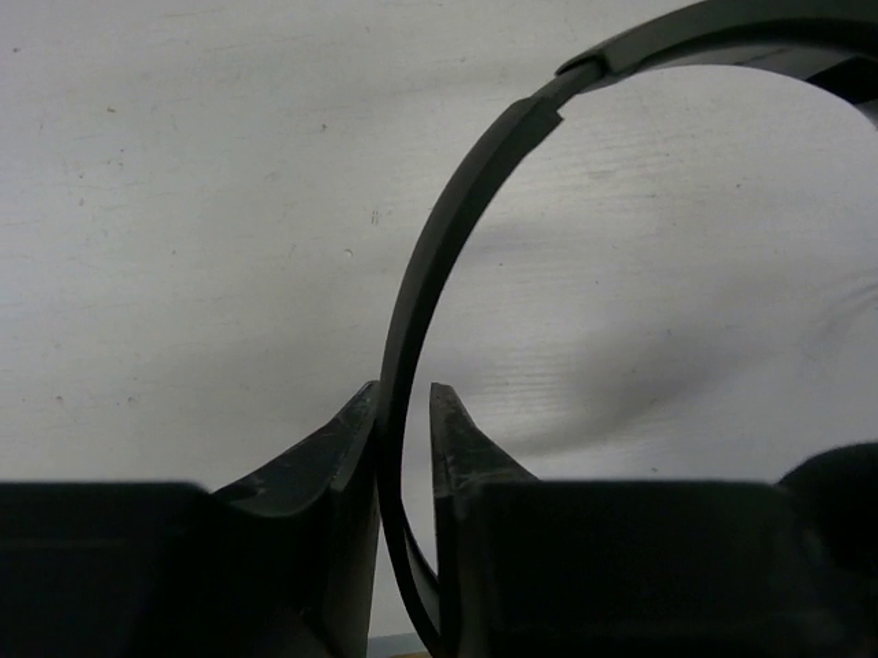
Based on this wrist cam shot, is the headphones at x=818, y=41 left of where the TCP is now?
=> no
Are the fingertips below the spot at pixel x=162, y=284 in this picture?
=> yes
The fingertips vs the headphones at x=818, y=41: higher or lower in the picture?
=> lower
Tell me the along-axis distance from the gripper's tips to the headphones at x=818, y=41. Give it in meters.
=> 0.012 m
